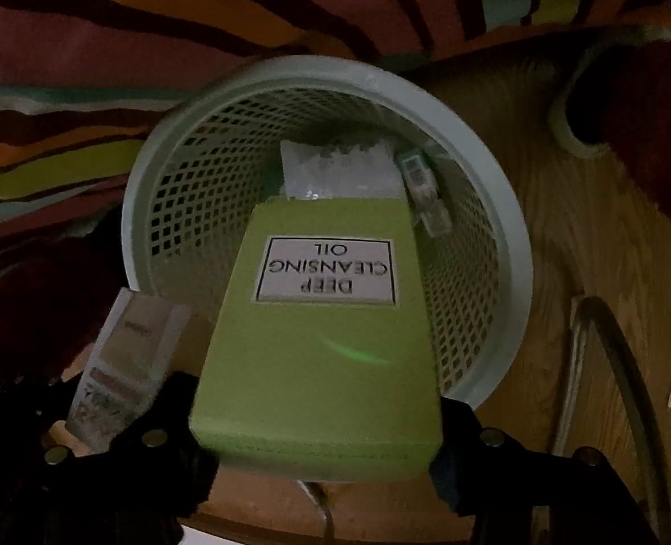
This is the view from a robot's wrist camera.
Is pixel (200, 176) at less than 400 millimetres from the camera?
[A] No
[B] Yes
[B]
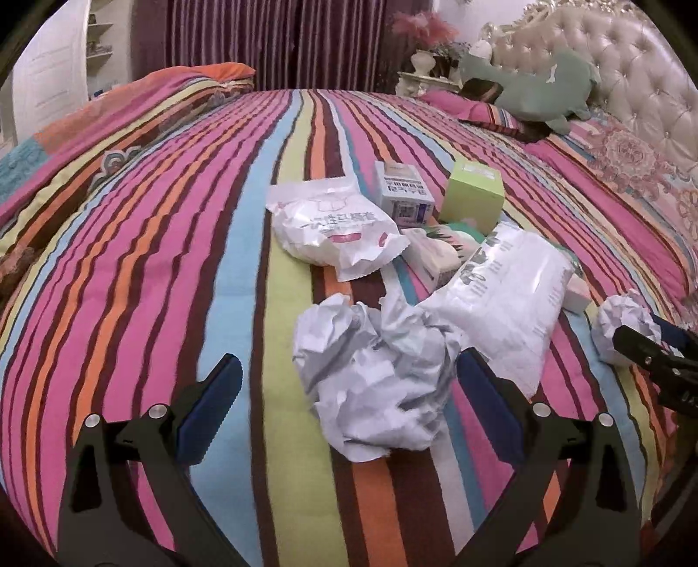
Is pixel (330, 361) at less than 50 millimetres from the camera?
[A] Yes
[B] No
[B]
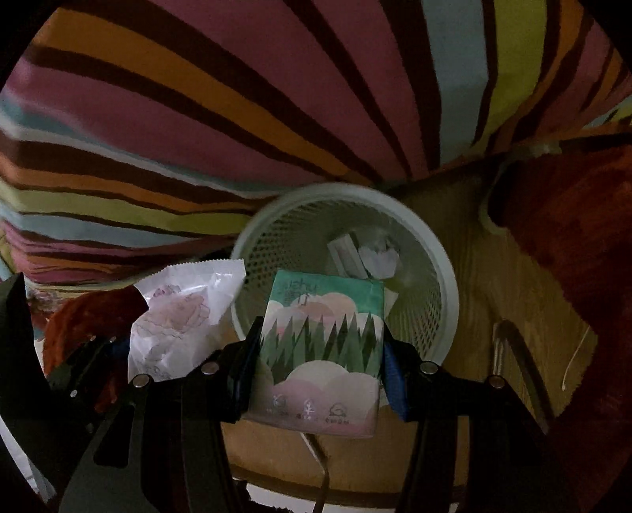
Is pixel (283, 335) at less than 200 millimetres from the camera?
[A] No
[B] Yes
[B]
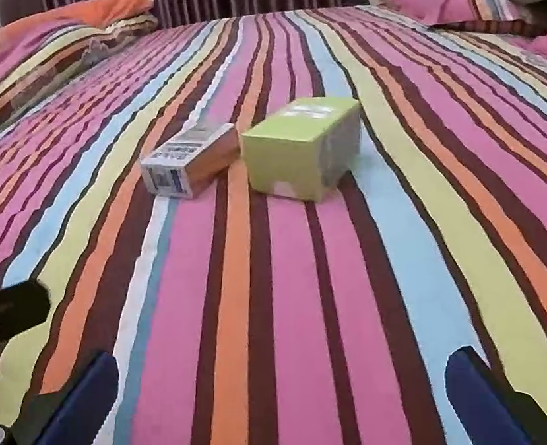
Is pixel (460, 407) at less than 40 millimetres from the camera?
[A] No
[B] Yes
[A]
